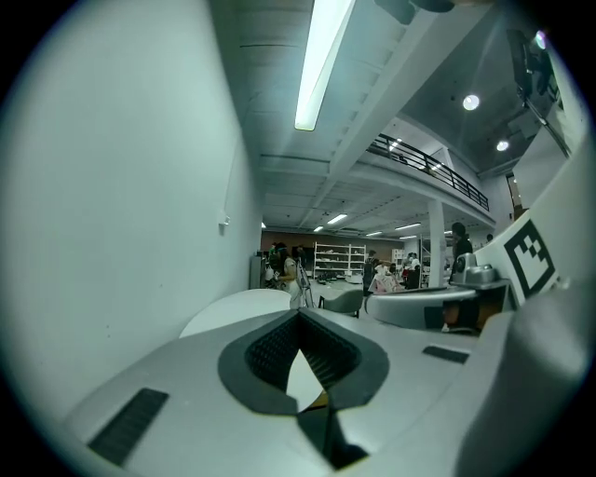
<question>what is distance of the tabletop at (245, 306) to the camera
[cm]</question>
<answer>86.6 centimeters.</answer>
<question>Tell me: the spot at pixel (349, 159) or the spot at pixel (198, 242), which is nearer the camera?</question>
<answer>The spot at pixel (198, 242).</answer>
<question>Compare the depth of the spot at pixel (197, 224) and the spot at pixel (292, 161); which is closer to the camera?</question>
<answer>The spot at pixel (197, 224).</answer>
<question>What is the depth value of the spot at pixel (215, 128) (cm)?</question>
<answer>62.0 centimeters.</answer>
